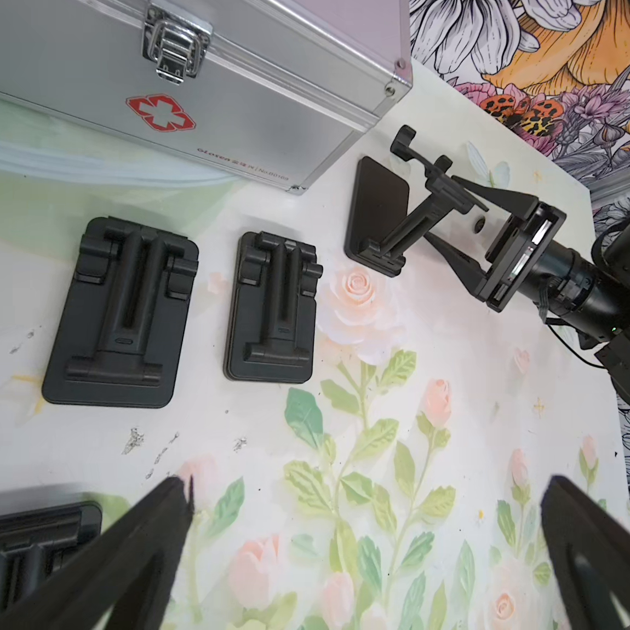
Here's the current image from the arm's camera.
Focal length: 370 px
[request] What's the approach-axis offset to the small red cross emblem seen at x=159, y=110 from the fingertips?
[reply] 20.7 cm
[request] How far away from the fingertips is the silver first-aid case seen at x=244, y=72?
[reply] 22.2 cm
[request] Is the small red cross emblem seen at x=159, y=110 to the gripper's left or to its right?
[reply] left
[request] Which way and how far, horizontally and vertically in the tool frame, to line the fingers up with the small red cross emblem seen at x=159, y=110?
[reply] left: 13.9 cm, up: 7.7 cm
